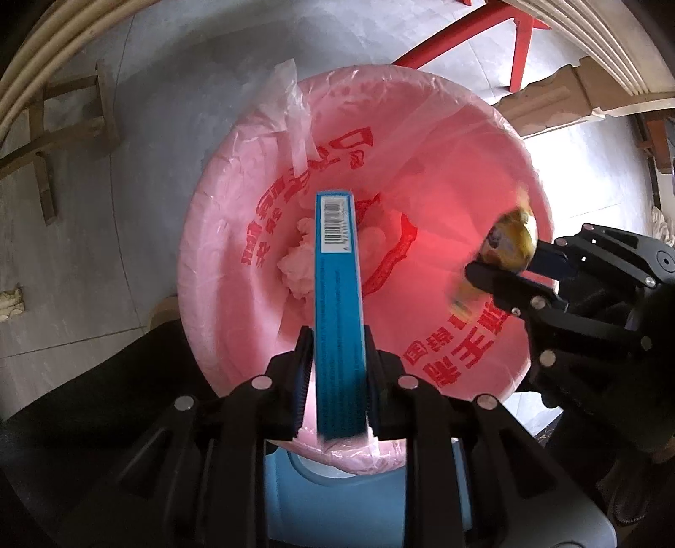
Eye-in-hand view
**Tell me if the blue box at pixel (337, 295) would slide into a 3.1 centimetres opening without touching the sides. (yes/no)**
yes

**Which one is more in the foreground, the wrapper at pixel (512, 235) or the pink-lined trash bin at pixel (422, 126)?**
the wrapper

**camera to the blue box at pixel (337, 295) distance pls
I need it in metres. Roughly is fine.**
0.09 metres

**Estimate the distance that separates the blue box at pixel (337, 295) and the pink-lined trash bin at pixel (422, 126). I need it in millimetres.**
136 millimetres

